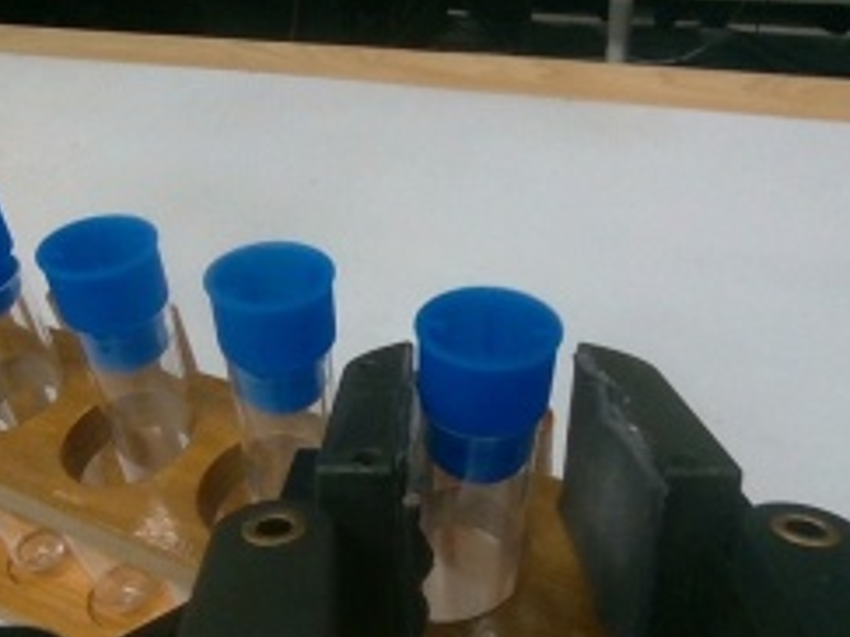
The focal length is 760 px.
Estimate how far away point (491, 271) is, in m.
0.297
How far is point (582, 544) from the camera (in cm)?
8.8
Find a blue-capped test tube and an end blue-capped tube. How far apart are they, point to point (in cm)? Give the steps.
Blue-capped test tube: at (267, 281), depth ≈ 9.7 cm
End blue-capped tube: at (487, 330), depth ≈ 8.1 cm
Gap across the image ≈ 2.8 cm
Depth gap = 9.7 − 8.1 = 1.6 cm
Distance = √(gap across the image² + depth gap²) = √(2.8² + 1.6²) = 3.2 cm
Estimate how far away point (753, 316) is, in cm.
26.3
